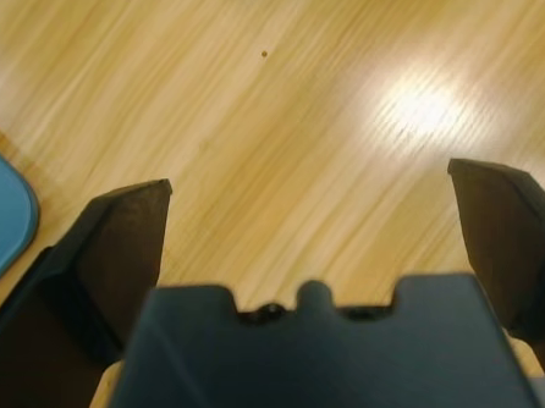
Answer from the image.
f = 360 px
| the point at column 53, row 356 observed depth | 0.08 metres |
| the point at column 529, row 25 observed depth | 0.23 metres |
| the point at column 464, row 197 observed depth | 0.11 metres |
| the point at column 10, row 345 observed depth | 0.07 metres |
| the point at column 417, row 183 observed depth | 0.24 metres |
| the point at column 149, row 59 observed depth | 0.25 metres |
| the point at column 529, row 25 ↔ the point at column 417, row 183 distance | 0.13 metres |
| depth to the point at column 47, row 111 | 0.25 metres |
